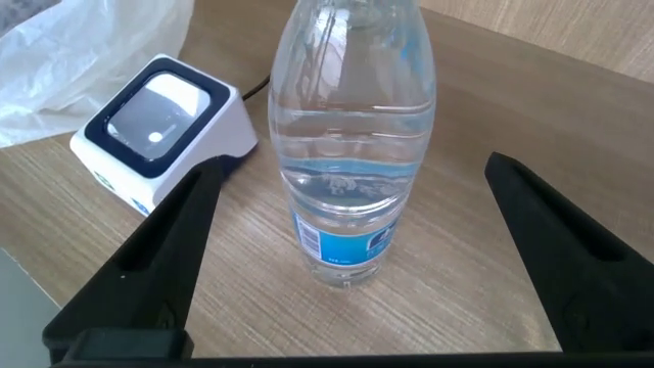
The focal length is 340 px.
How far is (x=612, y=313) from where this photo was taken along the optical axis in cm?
6.9

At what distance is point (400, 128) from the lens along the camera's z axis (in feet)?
0.350

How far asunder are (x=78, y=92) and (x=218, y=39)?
0.158 m

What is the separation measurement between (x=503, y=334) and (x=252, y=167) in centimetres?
23.2

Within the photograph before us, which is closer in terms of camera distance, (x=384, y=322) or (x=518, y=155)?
(x=384, y=322)

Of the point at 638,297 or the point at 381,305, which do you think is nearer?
the point at 638,297

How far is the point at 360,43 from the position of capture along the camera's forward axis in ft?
0.302

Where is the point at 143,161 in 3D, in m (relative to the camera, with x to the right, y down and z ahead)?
(-0.130, -0.016, 0.240)

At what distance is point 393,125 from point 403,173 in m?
0.023

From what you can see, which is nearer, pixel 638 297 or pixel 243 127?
pixel 638 297

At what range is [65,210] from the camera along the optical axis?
29.0 centimetres

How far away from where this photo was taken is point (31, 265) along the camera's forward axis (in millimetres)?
266

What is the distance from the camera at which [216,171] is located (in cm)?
11.7

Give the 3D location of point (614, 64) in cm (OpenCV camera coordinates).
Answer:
(27.8, -11.3, 31.9)

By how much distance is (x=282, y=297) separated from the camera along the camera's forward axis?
245 mm

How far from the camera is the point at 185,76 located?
26.9 centimetres

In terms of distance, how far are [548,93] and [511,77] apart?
0.036 metres
